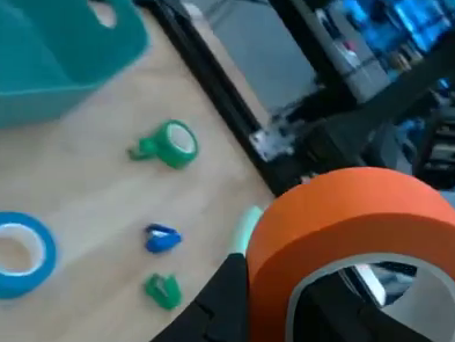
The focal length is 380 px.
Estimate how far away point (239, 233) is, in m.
0.527
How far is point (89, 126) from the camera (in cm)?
41.9
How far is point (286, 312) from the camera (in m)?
0.089
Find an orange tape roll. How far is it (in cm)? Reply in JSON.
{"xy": [364, 216], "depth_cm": 7.9}
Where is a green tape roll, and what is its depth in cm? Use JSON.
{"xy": [171, 144], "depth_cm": 46.9}
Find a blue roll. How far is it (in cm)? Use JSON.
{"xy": [1, 281], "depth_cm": 26.4}
